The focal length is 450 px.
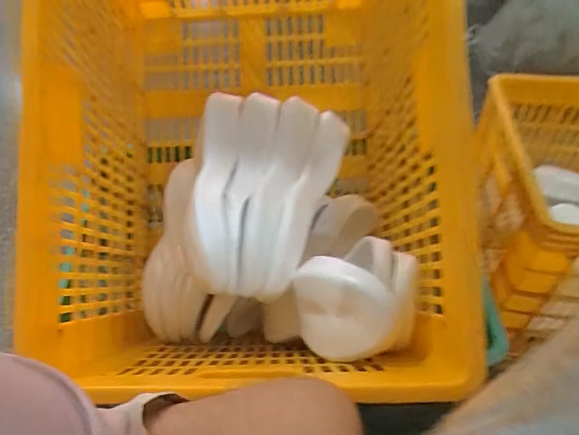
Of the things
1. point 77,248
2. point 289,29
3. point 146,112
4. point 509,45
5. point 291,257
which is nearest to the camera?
point 77,248

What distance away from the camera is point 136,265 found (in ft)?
2.586

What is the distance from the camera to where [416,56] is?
64.6 centimetres

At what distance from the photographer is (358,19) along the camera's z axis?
41.96 inches

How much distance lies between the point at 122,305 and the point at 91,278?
0.408 ft

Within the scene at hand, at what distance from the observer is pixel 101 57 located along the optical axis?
0.664 m

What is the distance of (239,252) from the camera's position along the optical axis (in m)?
0.612

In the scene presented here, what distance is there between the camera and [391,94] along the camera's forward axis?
80.0 centimetres

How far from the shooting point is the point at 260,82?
995 millimetres

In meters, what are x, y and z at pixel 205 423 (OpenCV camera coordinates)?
(-0.061, 0.150, 0.317)

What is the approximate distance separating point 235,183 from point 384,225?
300 mm

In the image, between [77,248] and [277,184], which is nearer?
[77,248]

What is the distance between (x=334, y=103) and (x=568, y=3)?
1.102 metres

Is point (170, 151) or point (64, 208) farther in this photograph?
point (170, 151)

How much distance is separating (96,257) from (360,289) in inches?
14.42

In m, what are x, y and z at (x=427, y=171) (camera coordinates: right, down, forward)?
(0.168, -0.055, 0.578)

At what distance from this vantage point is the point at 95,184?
632mm

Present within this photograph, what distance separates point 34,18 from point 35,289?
363mm

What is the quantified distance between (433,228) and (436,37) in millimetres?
236

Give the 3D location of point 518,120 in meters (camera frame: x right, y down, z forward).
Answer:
(0.554, -0.234, 1.183)

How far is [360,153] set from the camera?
36.68 inches

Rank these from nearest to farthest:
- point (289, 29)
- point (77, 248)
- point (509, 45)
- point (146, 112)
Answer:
point (77, 248), point (146, 112), point (289, 29), point (509, 45)

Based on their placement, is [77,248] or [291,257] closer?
[77,248]
